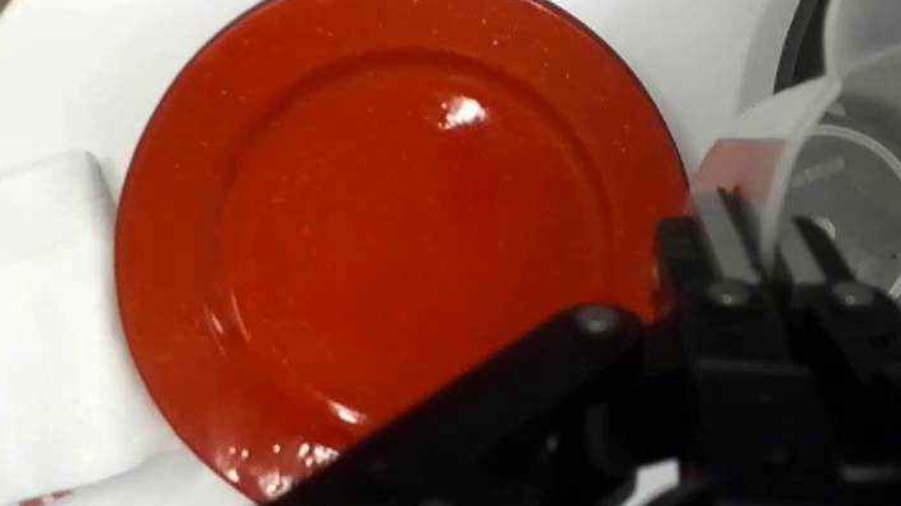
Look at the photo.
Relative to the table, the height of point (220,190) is 16 mm.
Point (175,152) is 22 mm above the table.
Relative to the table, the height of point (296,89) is 16 mm.
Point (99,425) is 23 mm above the table.
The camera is 447 mm above the table.
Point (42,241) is 17 mm above the table.
